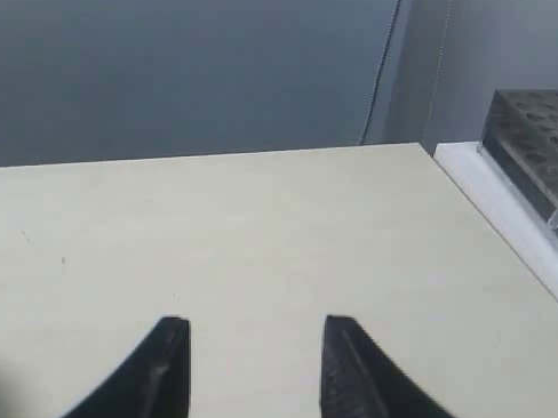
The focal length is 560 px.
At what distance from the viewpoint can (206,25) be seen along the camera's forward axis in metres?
0.861

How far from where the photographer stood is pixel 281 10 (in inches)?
34.96

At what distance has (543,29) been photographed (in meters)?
0.823

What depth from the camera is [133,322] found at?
1.561 ft

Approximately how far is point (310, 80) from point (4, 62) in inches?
19.05

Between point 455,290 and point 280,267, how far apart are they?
164 millimetres

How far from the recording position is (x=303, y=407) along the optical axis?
0.422 metres

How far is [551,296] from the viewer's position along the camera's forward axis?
1.765 ft

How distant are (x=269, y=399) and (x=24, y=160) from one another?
0.657 m

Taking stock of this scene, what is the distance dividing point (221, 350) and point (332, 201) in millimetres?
243

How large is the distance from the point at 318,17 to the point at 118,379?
900 mm

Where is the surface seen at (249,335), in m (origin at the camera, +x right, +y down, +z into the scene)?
(-0.025, 0.106, 0.473)

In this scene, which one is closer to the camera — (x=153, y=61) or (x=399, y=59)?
(x=153, y=61)

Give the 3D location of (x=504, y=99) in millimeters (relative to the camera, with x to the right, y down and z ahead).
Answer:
(260, -126, 662)

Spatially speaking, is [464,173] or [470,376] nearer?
[470,376]

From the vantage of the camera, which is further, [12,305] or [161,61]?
[161,61]

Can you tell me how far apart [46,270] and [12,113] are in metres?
0.424

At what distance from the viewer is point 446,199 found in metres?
0.658

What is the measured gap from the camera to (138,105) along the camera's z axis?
900mm

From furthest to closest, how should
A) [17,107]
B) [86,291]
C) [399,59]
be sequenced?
1. [399,59]
2. [17,107]
3. [86,291]

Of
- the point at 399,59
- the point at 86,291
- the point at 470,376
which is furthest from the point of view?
the point at 399,59

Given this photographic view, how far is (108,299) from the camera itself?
494 millimetres

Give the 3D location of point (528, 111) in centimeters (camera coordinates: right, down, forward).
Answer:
(27.7, -10.9, 64.0)
